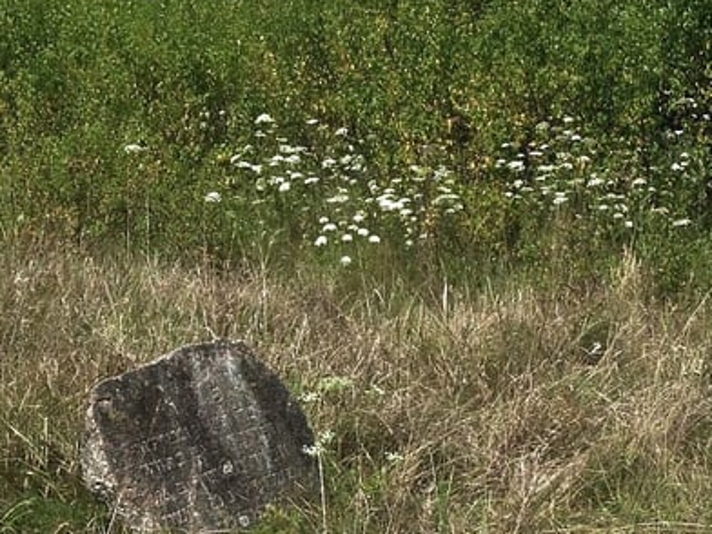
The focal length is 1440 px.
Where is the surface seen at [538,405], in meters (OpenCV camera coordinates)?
(0.55, 0.42, 4.34)

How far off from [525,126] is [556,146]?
0.91ft

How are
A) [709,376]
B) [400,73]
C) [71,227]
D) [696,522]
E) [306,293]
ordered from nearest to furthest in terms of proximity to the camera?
[696,522] < [709,376] < [306,293] < [71,227] < [400,73]

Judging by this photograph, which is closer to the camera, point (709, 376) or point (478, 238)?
point (709, 376)

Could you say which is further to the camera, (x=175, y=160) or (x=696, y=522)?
(x=175, y=160)

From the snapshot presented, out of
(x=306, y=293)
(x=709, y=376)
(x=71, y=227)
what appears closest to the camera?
(x=709, y=376)

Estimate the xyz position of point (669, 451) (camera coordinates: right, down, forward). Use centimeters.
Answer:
(90, 53, 410)

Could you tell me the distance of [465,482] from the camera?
393 cm

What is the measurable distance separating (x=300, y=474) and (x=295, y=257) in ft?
9.97

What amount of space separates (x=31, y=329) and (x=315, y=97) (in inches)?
186

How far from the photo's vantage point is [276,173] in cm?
847

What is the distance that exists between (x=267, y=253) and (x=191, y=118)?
9.33ft

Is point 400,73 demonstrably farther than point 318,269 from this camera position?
Yes

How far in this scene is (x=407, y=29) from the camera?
366 inches

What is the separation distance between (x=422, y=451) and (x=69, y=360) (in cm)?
127

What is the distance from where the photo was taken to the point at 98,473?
12.2ft

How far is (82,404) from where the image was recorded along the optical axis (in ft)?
14.1

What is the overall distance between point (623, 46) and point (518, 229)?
146 cm

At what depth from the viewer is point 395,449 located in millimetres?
4184

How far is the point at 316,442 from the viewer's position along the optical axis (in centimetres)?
402

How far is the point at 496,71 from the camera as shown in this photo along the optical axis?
7925mm

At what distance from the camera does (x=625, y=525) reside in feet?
12.2

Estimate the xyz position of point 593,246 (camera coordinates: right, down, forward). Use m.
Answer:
(1.05, -0.09, 6.34)
